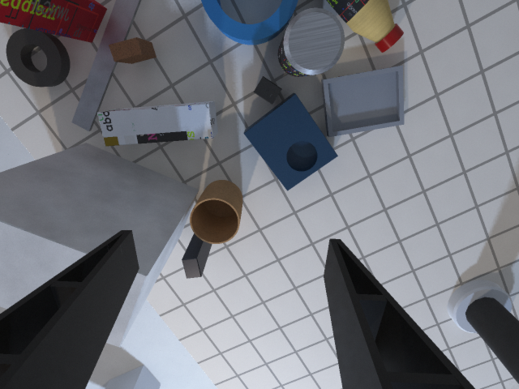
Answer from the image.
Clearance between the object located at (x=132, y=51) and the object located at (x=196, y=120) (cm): 5.3 centimeters
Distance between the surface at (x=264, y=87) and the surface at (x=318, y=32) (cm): 9.0 centimeters
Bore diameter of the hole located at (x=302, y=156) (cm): 4.0 centimeters
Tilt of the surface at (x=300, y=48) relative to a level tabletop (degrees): 0°
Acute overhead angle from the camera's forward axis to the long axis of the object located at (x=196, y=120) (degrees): 83°
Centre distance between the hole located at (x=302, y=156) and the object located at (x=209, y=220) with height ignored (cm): 12.9 centimeters
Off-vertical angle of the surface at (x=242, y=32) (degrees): 90°
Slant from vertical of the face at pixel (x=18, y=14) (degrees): 0°
